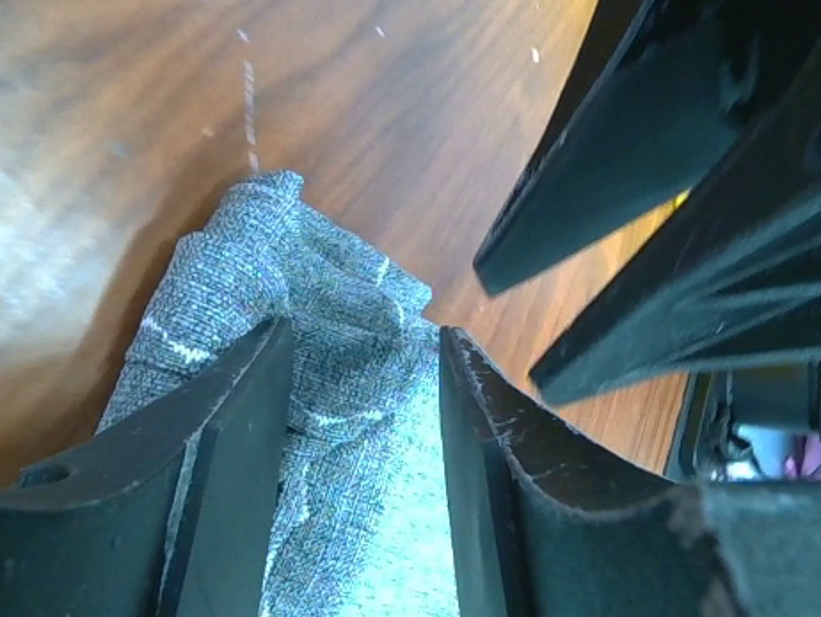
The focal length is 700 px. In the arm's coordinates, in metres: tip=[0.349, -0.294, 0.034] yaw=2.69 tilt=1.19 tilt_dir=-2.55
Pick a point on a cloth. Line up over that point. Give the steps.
Cloth: at (359, 557)
Where the gripper would land: (326, 336)
Error right in the picture ~ 0.013 m
Error up in the picture ~ -0.052 m
Picture right, in the arm's axes = (cos(yaw), sin(yaw)) = (cos(2.69), sin(2.69)) = (-0.900, 0.436)
Picture up, in the arm's axes = (-sin(yaw), cos(yaw)) = (-0.436, -0.900)
Move = error right * picture right + error up * picture up = 0.013 * (-0.900, 0.436) + (-0.052) * (-0.436, -0.900) = (0.011, 0.052) m
Target = tip + move = (0.349, -0.294) + (0.011, 0.052) = (0.360, -0.242) m
Length of the move = sqrt(0.011**2 + 0.052**2) = 0.053 m
Lined up to begin with (within 0.02 m)? 0.053 >= 0.02, so no
